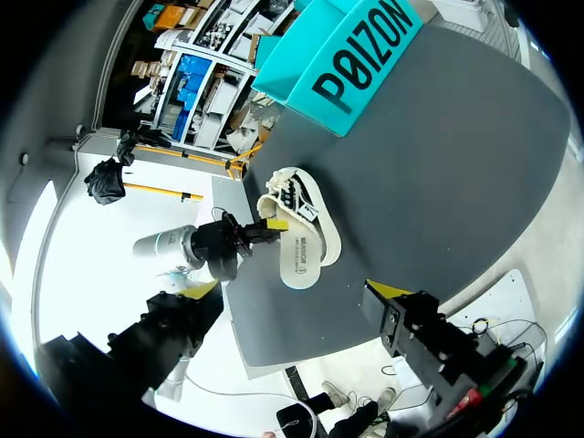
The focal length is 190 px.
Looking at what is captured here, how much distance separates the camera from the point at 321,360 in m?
1.242

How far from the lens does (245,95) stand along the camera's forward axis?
7.030 ft

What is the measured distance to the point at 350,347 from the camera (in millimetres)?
289

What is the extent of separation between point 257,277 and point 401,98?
605 millimetres

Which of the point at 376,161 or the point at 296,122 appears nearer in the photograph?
the point at 376,161

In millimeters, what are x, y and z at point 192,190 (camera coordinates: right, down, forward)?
(-1207, -323, 2070)

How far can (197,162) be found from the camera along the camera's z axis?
2.181 metres

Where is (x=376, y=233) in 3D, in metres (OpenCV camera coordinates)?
(0.136, 0.026, 0.295)

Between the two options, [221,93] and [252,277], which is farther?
[221,93]

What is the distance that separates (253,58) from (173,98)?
1.184 m

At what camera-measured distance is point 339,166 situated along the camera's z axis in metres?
0.376

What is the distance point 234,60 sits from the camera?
1.517 meters

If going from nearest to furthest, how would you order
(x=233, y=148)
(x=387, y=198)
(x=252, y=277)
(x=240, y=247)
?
(x=387, y=198) → (x=240, y=247) → (x=252, y=277) → (x=233, y=148)

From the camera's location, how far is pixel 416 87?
0.237 meters

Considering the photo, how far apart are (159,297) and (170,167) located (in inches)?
95.43

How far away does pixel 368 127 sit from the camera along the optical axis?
325 mm

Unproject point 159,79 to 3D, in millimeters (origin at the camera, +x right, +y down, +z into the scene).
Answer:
(-1577, -1612, 1385)

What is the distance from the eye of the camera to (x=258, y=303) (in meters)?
0.559

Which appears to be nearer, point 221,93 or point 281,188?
point 281,188

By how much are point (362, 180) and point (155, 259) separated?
1.469 ft

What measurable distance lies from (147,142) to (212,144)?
91.9 centimetres

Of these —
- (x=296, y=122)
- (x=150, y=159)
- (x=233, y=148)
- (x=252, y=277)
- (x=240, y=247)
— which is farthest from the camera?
(x=233, y=148)

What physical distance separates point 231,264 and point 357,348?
1.207 m
